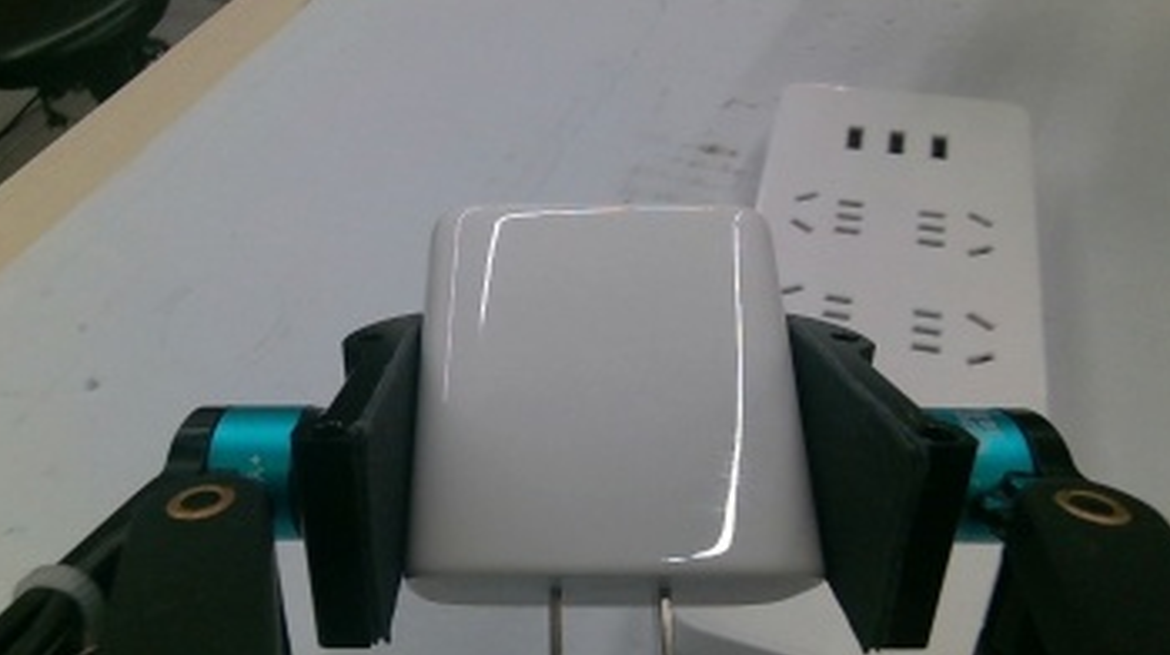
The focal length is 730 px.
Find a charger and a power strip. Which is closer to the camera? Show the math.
Charger: pixel (610, 482), depth ≈ 8.8 cm
Power strip: pixel (897, 205), depth ≈ 23.9 cm
Comparison: 8.8 < 23.9
Closer: charger
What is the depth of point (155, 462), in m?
0.25
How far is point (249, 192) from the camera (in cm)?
33.1
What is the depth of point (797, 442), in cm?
9.1
